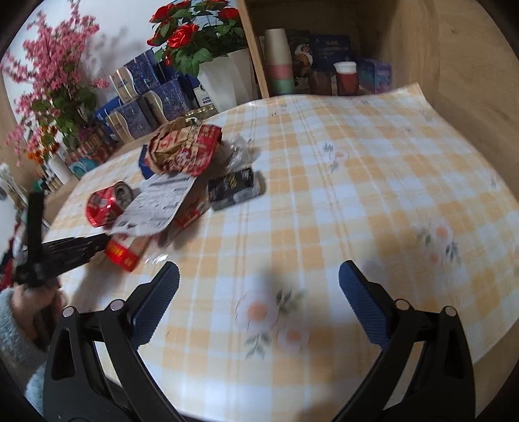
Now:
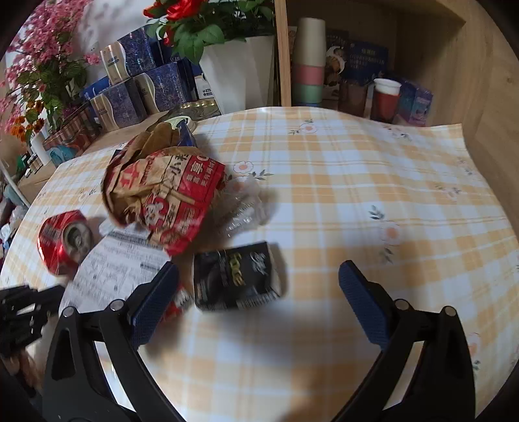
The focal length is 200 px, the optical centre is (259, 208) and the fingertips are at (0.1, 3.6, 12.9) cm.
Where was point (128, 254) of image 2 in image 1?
[165, 189]
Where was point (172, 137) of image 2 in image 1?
[187, 125]
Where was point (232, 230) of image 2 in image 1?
[230, 166]
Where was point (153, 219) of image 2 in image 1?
[182, 162]
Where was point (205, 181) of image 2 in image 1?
[211, 135]
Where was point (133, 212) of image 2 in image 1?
[168, 162]
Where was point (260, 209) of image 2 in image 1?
[248, 155]
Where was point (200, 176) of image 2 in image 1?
[208, 133]
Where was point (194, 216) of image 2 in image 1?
[206, 155]
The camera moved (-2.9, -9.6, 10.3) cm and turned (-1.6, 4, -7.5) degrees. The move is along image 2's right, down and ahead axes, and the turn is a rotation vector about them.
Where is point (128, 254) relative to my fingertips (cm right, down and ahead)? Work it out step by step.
In image 1: (165, 189)
Lens distortion: too large to triangulate
Depth by eye ~ 15.0 cm
Right of the camera ~ -12.0 cm
Down from the camera ~ 4.3 cm
From the fingertips = (right, down, depth) - fingertips = (-12.0, 4.3, 15.0) - (0.1, 3.6, 12.9) = (-12.1, 0.7, 2.1) cm
If I closed now, would that point be between the fingertips? no
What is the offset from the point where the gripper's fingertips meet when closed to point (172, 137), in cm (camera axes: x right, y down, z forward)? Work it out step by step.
In image 1: (187, 125)
Lens distortion: too large to triangulate
Depth by eye ~ 21.9 cm
Right of the camera ~ -10.8 cm
Down from the camera ~ -8.7 cm
From the fingertips = (right, down, depth) - fingertips = (-10.8, -8.7, 21.9) - (0.1, 3.6, 12.9) = (-10.9, -12.3, 9.0) cm
If I closed now, would that point be between the fingertips? no
